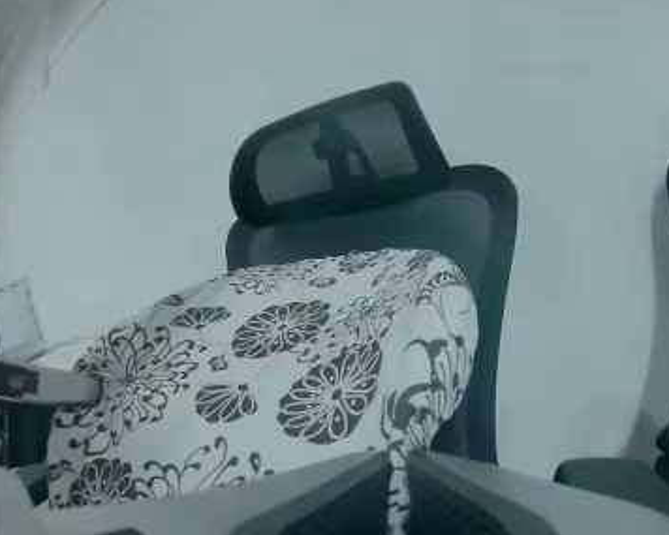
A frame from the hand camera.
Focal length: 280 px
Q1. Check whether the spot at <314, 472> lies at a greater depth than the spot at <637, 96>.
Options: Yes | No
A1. No

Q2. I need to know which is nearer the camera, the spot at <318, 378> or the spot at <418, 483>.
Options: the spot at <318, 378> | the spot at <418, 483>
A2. the spot at <418, 483>

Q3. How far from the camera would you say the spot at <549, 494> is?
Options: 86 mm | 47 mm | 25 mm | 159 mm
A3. 47 mm

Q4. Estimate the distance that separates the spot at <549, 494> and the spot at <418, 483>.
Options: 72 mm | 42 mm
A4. 42 mm

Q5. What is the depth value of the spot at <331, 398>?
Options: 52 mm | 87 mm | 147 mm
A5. 147 mm

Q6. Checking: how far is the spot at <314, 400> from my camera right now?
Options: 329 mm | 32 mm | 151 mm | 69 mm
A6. 151 mm

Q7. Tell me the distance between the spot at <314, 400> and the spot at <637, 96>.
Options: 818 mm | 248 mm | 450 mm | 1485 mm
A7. 450 mm

